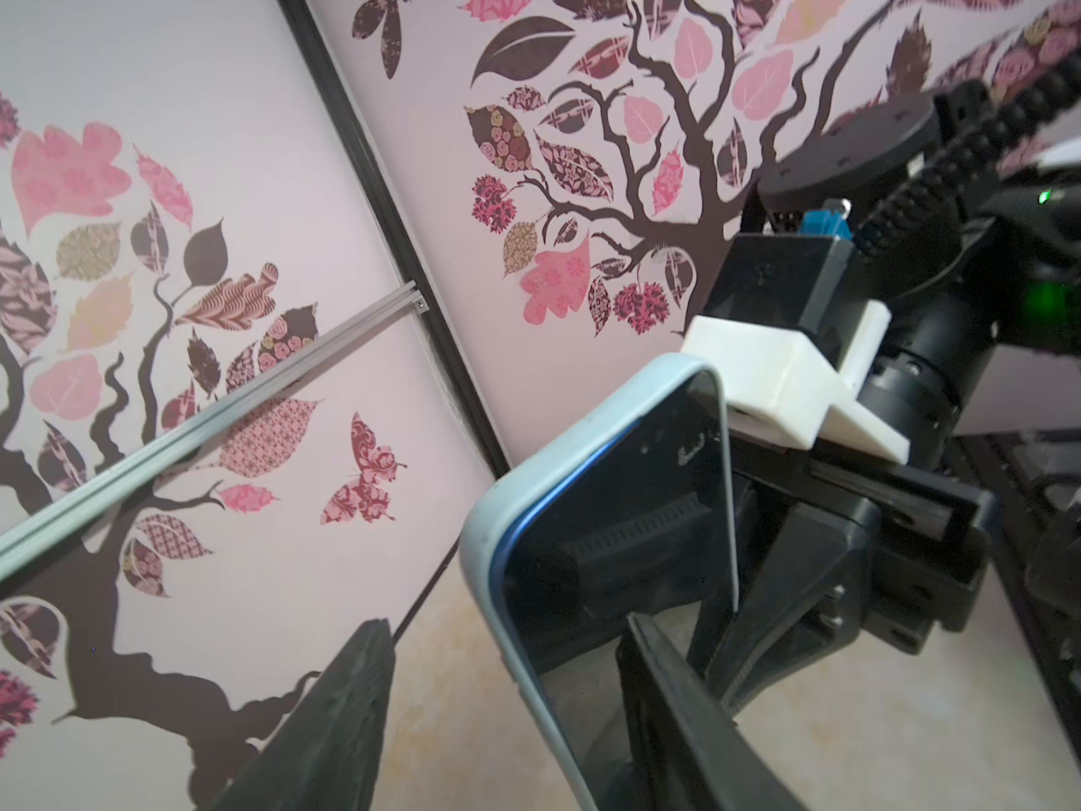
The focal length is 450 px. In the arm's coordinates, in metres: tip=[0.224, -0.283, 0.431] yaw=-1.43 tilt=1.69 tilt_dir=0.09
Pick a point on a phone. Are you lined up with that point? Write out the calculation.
Phone: pixel (600, 533)
Spot straight below the gripper: (508, 669)
Offset right in the image ≈ 0.027 m
Offset up in the image ≈ 0.008 m
Image right, in the arm's axes = (cos(yaw), sin(yaw)) = (cos(-1.43), sin(-1.43)) = (0.140, -0.990)
Image up, in the arm's axes = (-sin(yaw), cos(yaw)) = (0.990, 0.140)
Move = offset right × image right + offset up × image up = 0.027 × (0.140, -0.990) + 0.008 × (0.990, 0.140) = (0.012, -0.026) m
Target = tip + move = (0.224, -0.283) + (0.012, -0.026) = (0.236, -0.309) m
Distance to move = √(0.012² + (-0.026)²) = 0.029 m
Lined up (within 0.02 m)? 0.029 ≥ 0.02, so no
